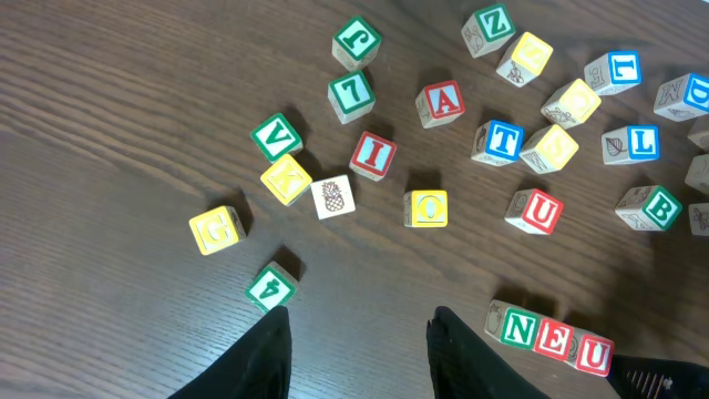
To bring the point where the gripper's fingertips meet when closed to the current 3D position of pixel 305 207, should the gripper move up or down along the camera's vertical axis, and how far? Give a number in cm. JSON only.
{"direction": "up", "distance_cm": 2.7}

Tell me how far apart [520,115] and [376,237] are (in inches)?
7.01

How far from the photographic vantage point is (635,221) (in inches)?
12.94

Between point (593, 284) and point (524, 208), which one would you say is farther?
point (593, 284)

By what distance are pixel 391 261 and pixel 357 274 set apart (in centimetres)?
3.2

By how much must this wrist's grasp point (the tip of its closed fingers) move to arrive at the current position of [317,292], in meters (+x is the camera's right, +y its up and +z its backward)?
(-0.033, -0.046, -0.216)

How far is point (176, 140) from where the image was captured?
1.006 feet

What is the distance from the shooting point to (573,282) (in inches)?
13.12

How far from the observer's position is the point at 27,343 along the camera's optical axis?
0.941ft

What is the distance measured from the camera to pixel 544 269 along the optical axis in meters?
0.331

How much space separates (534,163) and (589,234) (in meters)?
0.089

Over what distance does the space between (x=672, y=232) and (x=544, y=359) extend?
0.586 feet

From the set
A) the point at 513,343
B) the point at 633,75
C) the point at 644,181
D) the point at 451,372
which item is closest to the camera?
the point at 451,372

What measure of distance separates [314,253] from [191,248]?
0.339 ft

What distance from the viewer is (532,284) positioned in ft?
1.080

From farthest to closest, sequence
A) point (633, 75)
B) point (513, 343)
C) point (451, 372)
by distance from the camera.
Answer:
point (633, 75) > point (513, 343) > point (451, 372)

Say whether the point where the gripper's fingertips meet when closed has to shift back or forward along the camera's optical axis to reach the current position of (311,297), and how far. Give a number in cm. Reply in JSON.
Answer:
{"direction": "forward", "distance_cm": 21.5}

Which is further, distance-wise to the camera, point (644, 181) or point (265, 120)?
point (644, 181)

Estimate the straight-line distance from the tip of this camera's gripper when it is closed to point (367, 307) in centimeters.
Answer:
22.7

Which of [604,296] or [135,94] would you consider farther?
[604,296]

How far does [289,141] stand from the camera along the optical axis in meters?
0.285

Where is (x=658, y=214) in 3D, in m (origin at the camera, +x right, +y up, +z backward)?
(0.264, -0.013, -0.313)

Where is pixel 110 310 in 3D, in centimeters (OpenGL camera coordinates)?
(-20.4, -9.2, -29.4)

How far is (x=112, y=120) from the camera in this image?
0.993 feet

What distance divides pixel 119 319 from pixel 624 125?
1.610 feet

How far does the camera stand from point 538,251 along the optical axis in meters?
0.332

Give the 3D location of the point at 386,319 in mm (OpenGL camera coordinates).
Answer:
(25, -105, -315)
